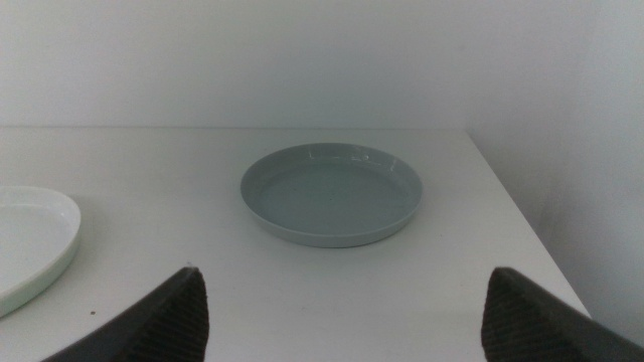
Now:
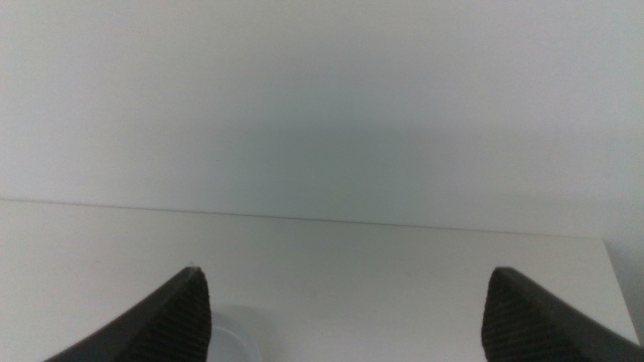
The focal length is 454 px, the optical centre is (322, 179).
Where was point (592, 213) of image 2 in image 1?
[450, 98]
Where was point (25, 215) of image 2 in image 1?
out of view
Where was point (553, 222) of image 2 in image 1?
[417, 112]
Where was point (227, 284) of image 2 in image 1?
[48, 170]
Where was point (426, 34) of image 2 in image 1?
out of view
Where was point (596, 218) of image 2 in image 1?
[455, 104]
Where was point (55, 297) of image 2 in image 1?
out of view
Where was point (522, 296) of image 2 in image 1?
on the gripper
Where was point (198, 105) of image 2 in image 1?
out of view
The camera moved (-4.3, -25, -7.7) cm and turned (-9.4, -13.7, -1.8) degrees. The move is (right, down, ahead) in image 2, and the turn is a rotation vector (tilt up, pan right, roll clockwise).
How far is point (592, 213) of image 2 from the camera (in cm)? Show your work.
Match in image 1: (450, 98)
Lens distortion: small
With the camera's turn undone = (450, 98) rotated by (9.4, 13.7, 1.8) degrees = (592, 11)
Parallax in y = 11 - 213 = -202 px
Pixels from centre = 11 - 179 = -168 px
Depth = (focal length * move down - pixels from centre * move ahead) / parallax = (454 * (-25) - (-168) * (-7.7)) / (-202) = (-11350 - 1293.6) / (-202) = -12643.6 / (-202) = 62.6 cm
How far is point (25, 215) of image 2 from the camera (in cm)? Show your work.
Match in image 1: out of view, so can't triangulate
Estimated depth ~ 74.0 cm
